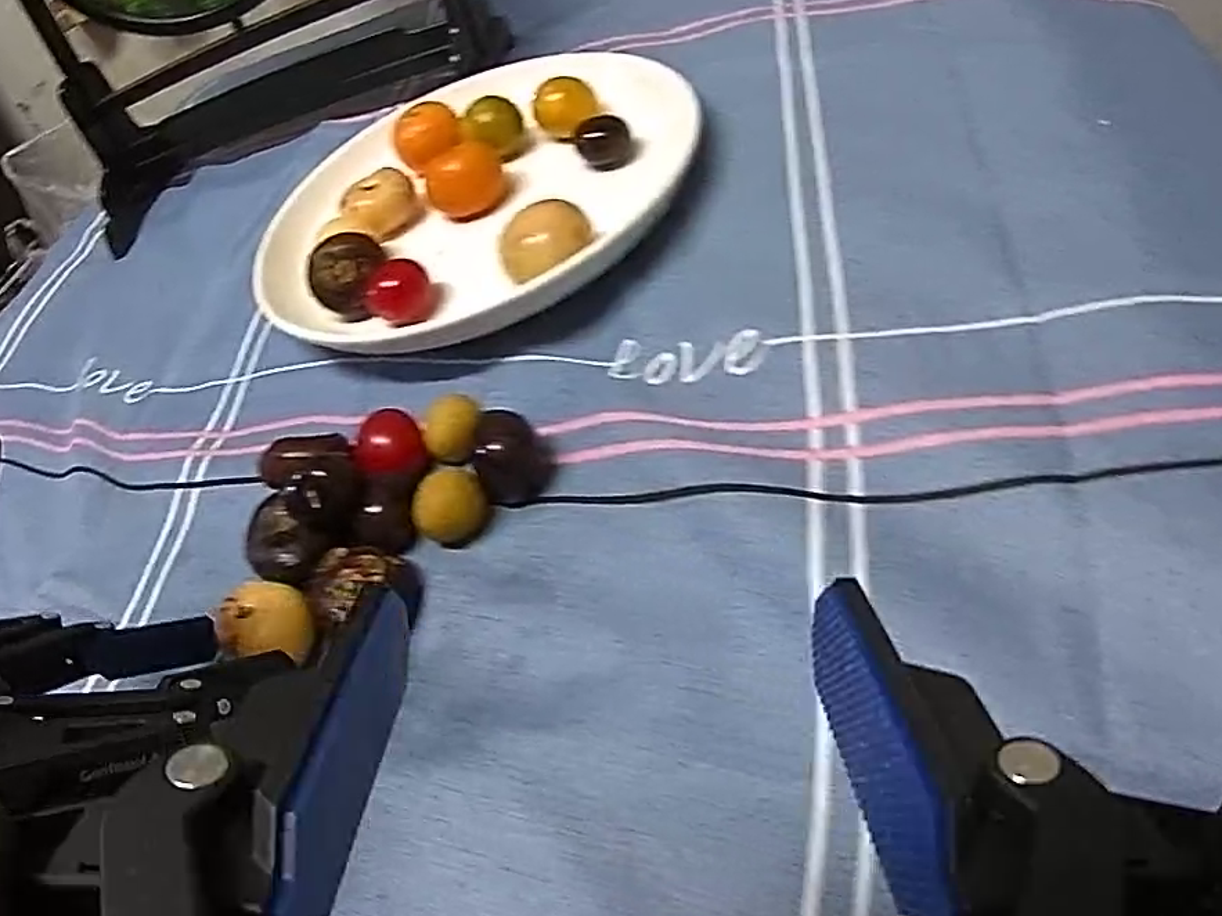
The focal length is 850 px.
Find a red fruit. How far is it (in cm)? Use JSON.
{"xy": [399, 294], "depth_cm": 39.3}
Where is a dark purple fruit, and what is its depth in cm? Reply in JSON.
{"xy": [514, 468], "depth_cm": 31.0}
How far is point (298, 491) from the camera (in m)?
0.305
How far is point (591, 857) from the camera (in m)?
0.214
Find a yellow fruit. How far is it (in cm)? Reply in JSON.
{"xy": [453, 418], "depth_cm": 33.9}
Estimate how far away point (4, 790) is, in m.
0.148
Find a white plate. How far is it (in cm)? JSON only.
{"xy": [660, 105], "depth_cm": 44.6}
